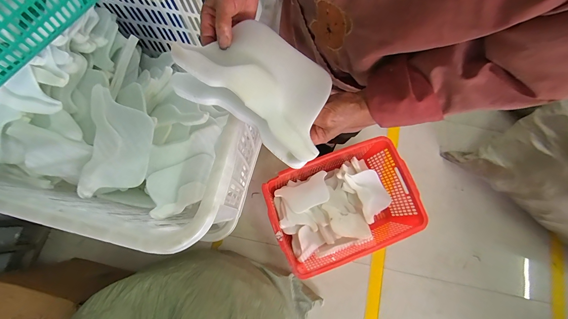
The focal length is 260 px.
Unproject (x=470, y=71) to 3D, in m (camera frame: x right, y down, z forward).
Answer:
(0.231, -0.109, 0.319)

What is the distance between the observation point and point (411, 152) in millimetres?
1347

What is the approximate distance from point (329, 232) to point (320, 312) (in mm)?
388

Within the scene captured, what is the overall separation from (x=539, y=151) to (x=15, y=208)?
1531 millimetres

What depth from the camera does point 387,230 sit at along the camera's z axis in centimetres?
109.8

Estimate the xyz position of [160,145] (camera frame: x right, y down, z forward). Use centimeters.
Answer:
(-33.2, -3.9, 69.1)

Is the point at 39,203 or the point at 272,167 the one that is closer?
the point at 39,203

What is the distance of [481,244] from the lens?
119.4cm

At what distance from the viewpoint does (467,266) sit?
1.18m

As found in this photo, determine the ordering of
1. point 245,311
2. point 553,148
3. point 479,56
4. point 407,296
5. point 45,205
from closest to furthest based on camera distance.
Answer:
point 479,56 < point 45,205 < point 245,311 < point 553,148 < point 407,296

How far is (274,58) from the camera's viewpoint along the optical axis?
39.3 centimetres

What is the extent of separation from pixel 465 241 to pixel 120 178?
1.38m

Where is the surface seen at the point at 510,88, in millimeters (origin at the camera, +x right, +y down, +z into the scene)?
(278, -86, 316)

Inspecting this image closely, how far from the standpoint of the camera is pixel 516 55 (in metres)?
0.26

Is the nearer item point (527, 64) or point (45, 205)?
point (527, 64)

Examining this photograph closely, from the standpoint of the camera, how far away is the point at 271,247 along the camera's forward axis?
1.18m

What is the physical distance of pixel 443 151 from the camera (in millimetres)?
1310

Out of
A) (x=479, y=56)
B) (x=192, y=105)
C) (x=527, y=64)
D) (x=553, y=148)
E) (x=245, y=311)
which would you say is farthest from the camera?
(x=553, y=148)

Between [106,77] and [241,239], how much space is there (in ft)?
2.62

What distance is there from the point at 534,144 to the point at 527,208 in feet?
1.03

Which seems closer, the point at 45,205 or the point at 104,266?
the point at 45,205

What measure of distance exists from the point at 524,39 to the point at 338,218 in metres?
0.91

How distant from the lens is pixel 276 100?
378mm
